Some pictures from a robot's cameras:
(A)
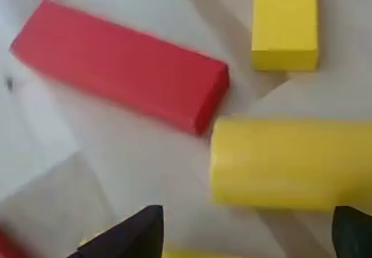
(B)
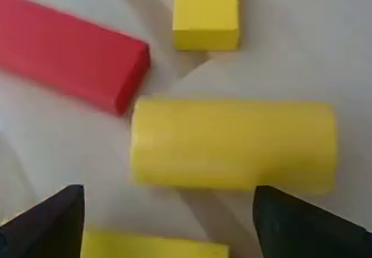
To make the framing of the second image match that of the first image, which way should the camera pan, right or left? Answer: left
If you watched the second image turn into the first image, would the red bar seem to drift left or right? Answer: right
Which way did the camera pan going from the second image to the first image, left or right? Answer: left
